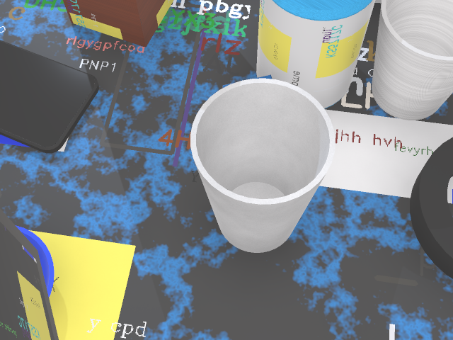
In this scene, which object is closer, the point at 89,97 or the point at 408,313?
the point at 408,313

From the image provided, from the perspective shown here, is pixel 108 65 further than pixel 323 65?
Yes

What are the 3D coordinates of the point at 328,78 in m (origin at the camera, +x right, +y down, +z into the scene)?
(0.070, -0.063, 0.413)

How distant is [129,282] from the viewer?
1.294 ft

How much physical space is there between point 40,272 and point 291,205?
0.129 m

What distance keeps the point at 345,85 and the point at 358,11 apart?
0.084 m

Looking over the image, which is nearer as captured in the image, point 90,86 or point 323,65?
point 323,65

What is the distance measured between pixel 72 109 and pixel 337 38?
0.202m

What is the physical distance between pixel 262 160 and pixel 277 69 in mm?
67

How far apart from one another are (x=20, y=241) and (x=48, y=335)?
0.043 m

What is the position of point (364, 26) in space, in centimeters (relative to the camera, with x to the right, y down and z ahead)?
(8.9, -9.3, 38.5)

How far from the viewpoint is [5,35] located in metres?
0.490

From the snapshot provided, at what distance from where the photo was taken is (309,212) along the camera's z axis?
41.5 centimetres

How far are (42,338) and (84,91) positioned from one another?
0.252 metres

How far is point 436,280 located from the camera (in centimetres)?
39.3

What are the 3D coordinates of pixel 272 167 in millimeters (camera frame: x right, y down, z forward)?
(31, -2, 403)

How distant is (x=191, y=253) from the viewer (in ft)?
1.322

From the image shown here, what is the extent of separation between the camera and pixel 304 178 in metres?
0.372

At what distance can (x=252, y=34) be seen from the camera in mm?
487

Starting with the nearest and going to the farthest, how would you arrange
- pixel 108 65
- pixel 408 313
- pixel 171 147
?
pixel 408 313, pixel 171 147, pixel 108 65

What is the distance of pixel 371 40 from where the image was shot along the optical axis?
482 millimetres

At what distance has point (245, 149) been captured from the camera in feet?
1.268

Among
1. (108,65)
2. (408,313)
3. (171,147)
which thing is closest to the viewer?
(408,313)
